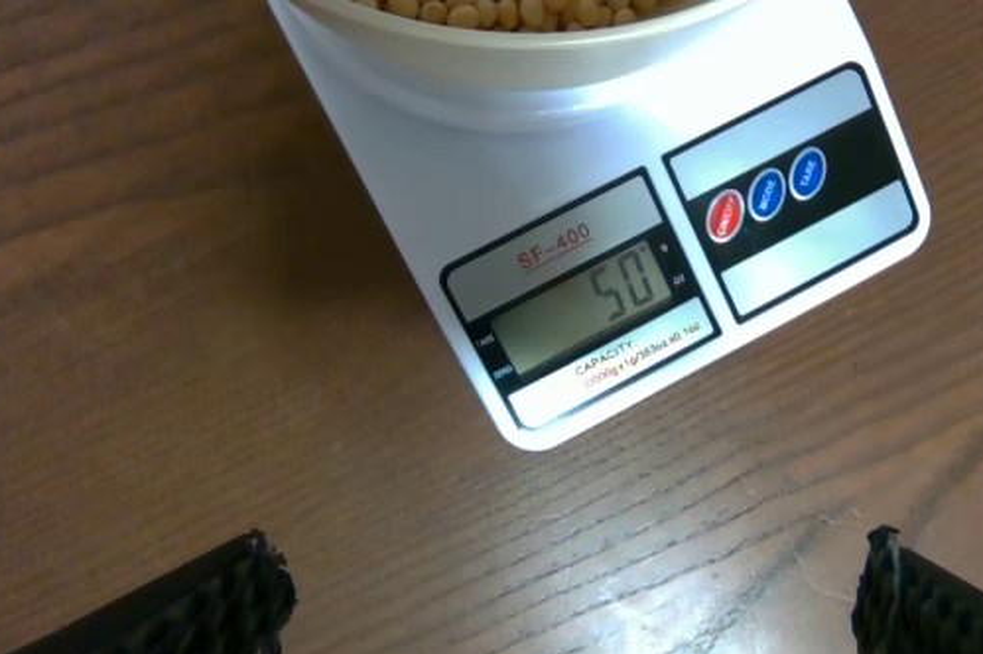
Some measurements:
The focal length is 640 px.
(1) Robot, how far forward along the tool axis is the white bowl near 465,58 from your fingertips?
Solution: 1.7 in.
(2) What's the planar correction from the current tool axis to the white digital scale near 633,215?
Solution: Right by 0.7 in; up by 1.1 in.
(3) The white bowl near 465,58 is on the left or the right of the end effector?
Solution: Left.
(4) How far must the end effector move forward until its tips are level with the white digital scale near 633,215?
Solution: 4.5 in.
